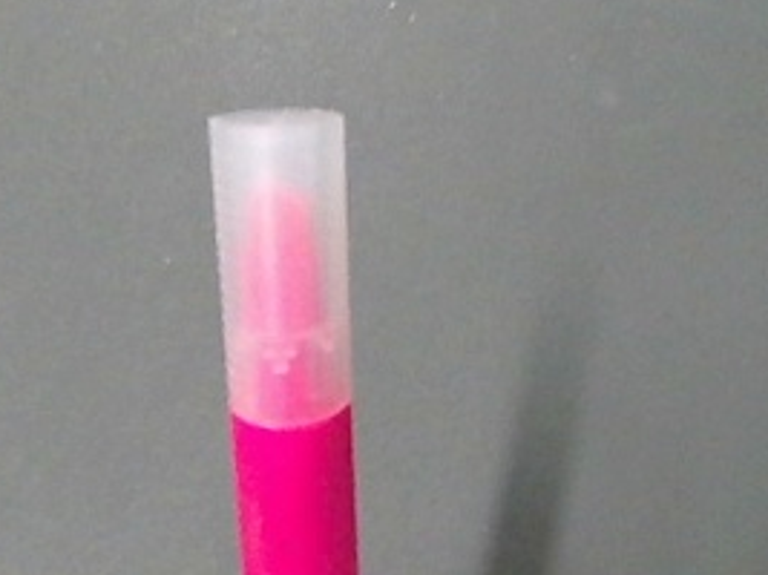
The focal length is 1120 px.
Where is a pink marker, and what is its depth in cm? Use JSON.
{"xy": [280, 182], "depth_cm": 12.0}
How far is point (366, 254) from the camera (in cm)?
31.0
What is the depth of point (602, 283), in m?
0.31
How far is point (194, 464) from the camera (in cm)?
28.5
